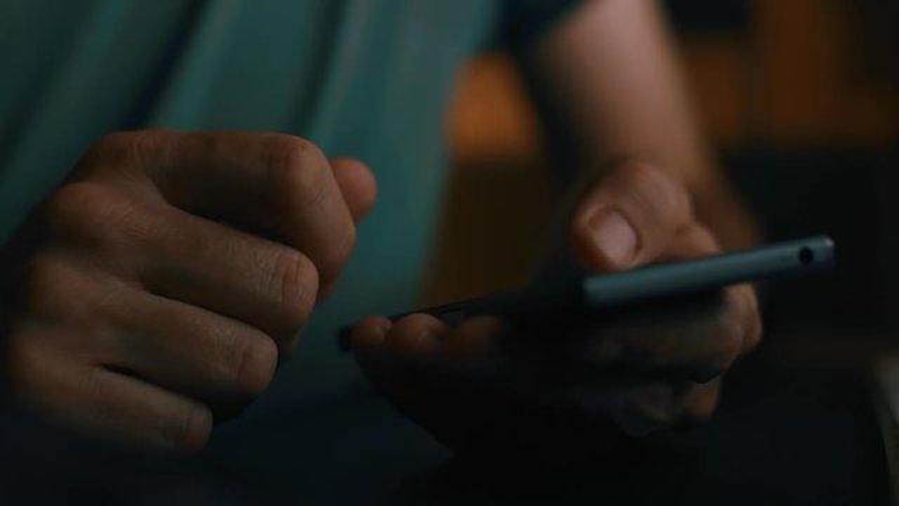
* **the smartphone @ (642,283) depth (from camera):** 517 millimeters
